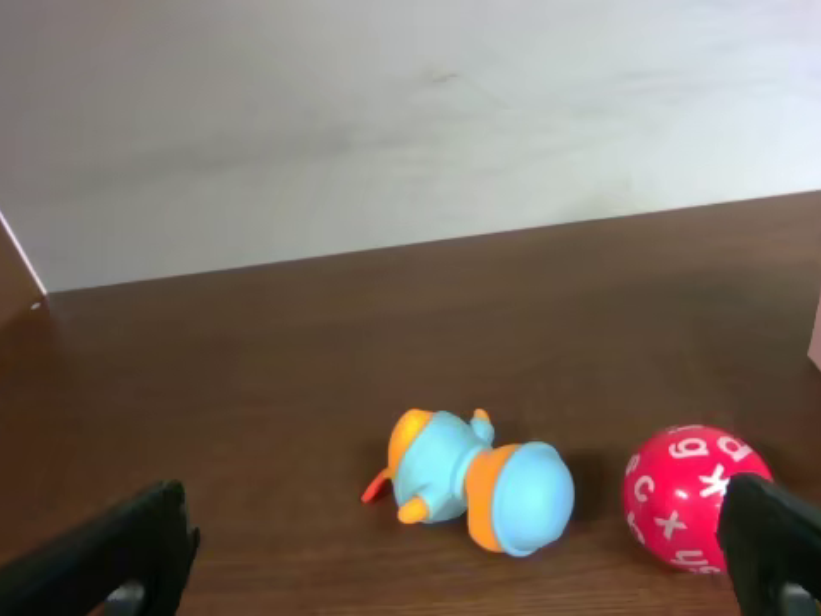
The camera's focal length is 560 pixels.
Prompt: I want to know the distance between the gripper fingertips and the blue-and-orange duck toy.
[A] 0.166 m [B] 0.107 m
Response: [A]

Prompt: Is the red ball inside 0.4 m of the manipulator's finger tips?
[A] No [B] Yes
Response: [B]

